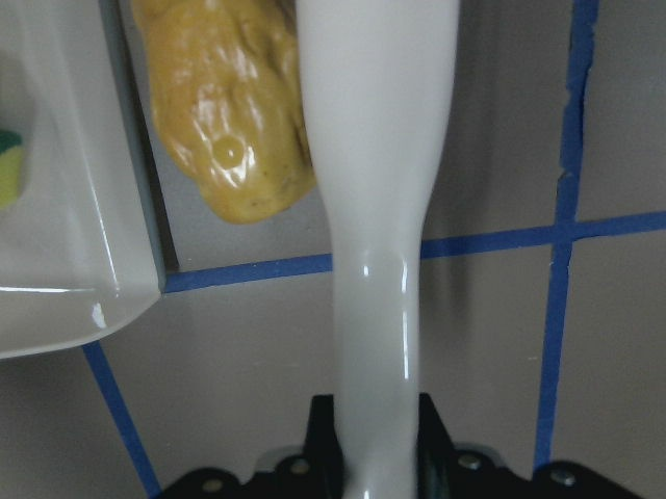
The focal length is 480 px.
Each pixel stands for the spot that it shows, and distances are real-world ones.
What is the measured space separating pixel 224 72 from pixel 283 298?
4.76 inches

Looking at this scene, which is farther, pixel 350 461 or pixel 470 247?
pixel 470 247

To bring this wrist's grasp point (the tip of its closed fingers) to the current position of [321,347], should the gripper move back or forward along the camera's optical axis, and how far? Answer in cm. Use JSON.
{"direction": "forward", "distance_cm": 9.0}

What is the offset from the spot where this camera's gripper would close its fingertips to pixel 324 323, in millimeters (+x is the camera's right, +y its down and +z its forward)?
(-18, -21, 83)

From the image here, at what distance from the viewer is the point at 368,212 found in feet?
0.405

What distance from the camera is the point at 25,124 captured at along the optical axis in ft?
0.636

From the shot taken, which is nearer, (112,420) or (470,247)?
(470,247)

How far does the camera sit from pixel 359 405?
0.418ft

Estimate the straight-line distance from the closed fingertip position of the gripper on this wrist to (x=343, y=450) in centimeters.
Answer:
3.1

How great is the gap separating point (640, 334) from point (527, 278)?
7.6 centimetres

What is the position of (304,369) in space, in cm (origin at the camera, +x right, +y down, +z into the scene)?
(-1.9, 6.6, 25.6)

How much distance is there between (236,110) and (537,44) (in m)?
0.122

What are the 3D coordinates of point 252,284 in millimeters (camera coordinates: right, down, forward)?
(-42, 18, 231)

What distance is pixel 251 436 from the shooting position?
27.6cm

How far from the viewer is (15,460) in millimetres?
275

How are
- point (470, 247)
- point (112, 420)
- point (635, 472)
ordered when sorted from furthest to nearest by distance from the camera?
point (635, 472)
point (112, 420)
point (470, 247)

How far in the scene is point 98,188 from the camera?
20.6 centimetres

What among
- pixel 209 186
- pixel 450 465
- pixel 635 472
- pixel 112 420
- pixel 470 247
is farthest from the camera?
pixel 635 472

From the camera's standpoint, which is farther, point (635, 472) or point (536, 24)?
point (635, 472)

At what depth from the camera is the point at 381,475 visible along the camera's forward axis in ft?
0.422

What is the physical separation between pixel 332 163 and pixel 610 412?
0.248 meters

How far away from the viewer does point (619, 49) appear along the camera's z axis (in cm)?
18.9

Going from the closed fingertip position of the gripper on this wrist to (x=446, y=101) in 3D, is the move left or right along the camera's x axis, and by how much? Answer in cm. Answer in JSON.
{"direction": "right", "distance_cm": 1.8}

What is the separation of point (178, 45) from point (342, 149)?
0.213 ft

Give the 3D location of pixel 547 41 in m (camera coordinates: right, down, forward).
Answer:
(0.081, -0.080, 0.187)

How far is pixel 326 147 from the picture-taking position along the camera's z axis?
0.410 feet

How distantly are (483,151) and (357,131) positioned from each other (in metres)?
0.104
